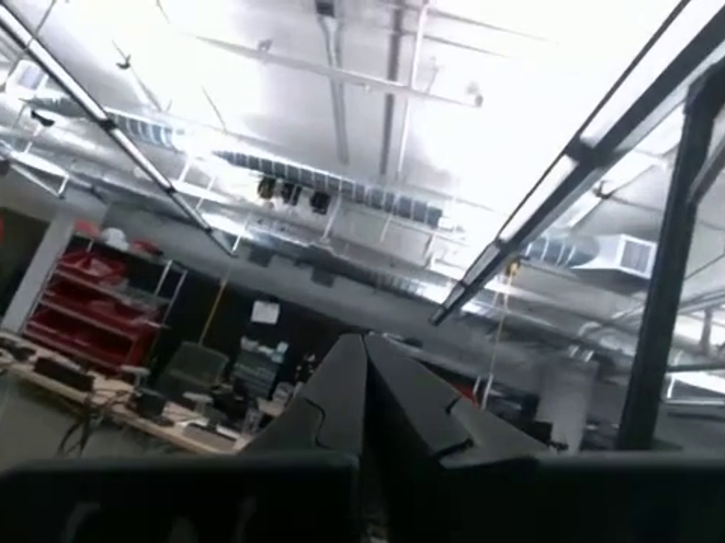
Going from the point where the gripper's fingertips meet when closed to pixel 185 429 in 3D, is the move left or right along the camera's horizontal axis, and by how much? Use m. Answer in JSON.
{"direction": "left", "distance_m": 0.755}

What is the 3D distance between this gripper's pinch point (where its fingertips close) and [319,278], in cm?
508.2

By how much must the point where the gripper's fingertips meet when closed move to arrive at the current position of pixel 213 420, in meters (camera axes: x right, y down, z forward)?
(-0.767, 0.744, 2.334)

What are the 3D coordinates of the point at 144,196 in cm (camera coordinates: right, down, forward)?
(-240.2, -82.3, 518.6)

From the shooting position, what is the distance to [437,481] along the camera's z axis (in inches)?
2.34

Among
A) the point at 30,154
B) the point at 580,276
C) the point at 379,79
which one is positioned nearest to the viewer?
the point at 379,79

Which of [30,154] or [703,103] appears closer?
[703,103]

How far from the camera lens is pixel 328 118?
11.473 ft

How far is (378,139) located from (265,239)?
6.574ft

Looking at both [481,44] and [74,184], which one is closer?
[481,44]

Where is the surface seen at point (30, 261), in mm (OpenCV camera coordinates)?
(-3492, -105, 4841)

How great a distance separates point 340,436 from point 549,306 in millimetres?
5262

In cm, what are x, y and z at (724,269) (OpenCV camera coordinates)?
(260.9, -1.6, 374.7)

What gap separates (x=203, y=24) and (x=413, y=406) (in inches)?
132.39

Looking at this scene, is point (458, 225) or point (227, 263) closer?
point (458, 225)

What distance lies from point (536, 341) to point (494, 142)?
2.405 m

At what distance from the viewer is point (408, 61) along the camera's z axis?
2.758m

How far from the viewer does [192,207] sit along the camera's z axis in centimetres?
500.2

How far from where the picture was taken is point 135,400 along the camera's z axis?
78.92 inches

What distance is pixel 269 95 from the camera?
3.420 metres

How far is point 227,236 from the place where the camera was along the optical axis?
525.8cm

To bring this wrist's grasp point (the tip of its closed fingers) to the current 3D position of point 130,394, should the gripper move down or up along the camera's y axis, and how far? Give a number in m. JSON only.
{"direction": "down", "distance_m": 0.517}

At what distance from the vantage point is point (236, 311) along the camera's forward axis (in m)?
5.014

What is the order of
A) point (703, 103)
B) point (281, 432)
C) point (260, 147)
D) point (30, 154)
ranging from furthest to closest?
point (30, 154)
point (260, 147)
point (703, 103)
point (281, 432)

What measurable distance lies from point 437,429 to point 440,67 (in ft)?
9.585

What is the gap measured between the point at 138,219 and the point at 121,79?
1.995 m

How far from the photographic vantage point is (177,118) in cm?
394.7
